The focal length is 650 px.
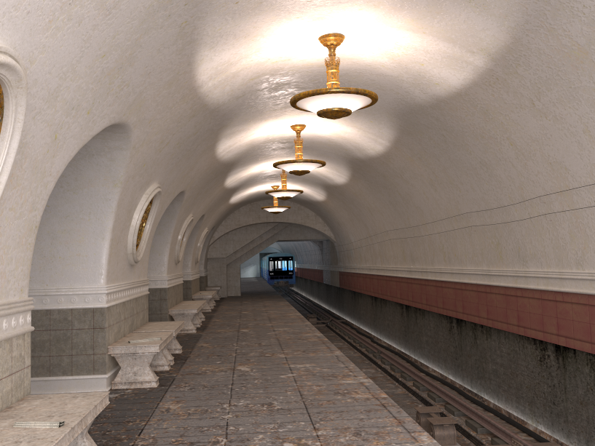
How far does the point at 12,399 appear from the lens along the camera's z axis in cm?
458

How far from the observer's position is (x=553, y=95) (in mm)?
6640

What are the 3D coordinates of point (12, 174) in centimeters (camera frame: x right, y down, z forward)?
(-189, -32, 427)

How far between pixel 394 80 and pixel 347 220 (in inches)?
519

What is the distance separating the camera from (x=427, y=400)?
11.4m

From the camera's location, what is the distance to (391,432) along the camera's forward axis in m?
5.43

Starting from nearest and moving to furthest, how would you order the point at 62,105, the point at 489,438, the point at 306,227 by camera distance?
the point at 62,105
the point at 489,438
the point at 306,227

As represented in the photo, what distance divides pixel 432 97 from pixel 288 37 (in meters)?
2.49

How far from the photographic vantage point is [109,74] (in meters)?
5.11

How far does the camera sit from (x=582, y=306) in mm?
7626

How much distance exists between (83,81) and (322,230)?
72.4ft

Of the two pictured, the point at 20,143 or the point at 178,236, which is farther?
the point at 178,236

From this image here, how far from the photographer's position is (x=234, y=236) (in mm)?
27211

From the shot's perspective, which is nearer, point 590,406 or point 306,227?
point 590,406

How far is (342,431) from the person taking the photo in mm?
5525

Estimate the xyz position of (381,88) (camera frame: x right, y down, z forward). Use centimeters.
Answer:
(120, -193, 919)

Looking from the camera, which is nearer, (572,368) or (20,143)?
(20,143)

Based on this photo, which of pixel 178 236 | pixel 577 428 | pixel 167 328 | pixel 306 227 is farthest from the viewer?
pixel 306 227

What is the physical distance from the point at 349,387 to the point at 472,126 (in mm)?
3870

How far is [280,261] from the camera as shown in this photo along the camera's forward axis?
163 ft

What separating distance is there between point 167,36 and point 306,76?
143 inches

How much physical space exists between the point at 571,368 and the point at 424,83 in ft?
13.3

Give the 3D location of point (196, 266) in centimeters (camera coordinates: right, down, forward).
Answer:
(-340, 147, 2188)
